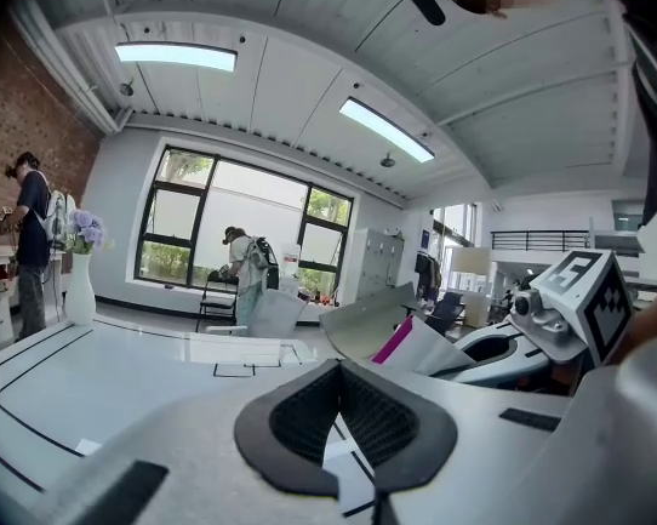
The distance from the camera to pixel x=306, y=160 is 2.82 metres.
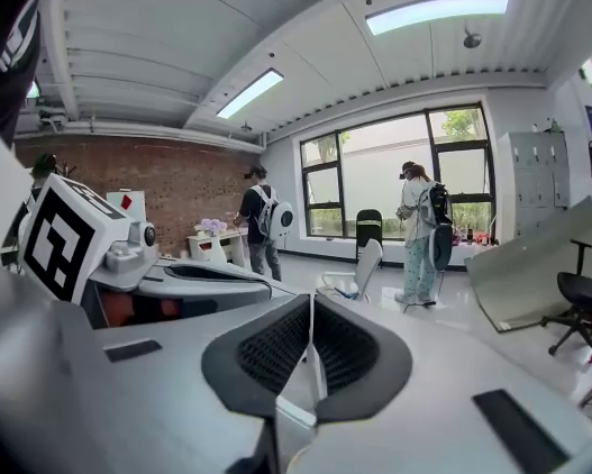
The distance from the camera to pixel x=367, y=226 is 2.55 metres.
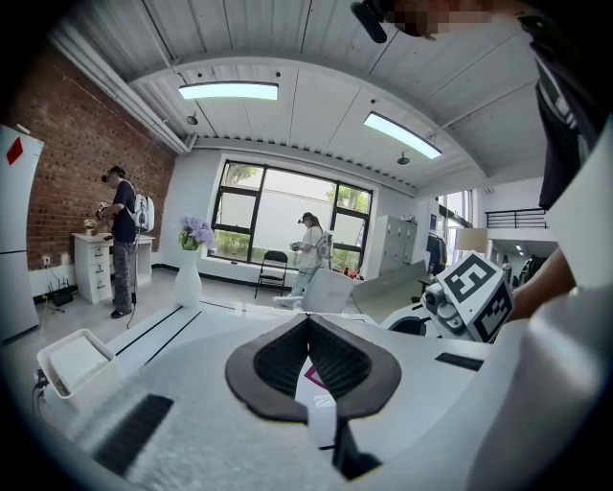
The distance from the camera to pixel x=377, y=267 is 2.76 metres.
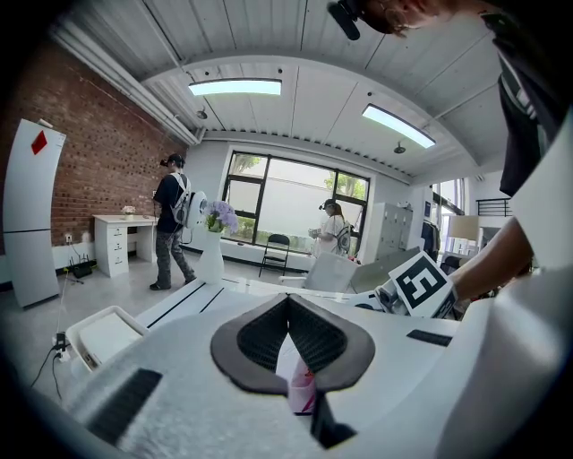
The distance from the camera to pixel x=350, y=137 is 2.18 metres.
